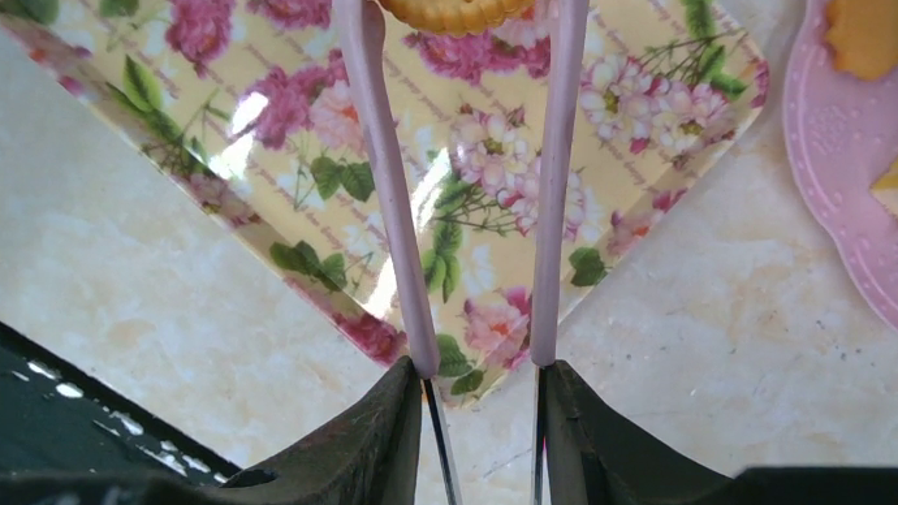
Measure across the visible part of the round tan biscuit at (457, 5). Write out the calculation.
True span ≈ 3.5 cm
Edge pixels: (380, 5), (530, 5)
Span in pixels = 530 - 380 = 150 px
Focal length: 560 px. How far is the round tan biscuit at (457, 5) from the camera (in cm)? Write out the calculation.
Depth = focal length × true span / span in pixels = 560 × 3.5 / 150 = 13.1 cm
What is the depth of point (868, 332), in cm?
27.1
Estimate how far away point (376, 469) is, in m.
0.082
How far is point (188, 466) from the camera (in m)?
0.279
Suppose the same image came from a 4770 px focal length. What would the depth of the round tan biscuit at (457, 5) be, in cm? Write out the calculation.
Depth = focal length × true span / span in pixels = 4770 × 3.5 / 150 = 111.3 cm
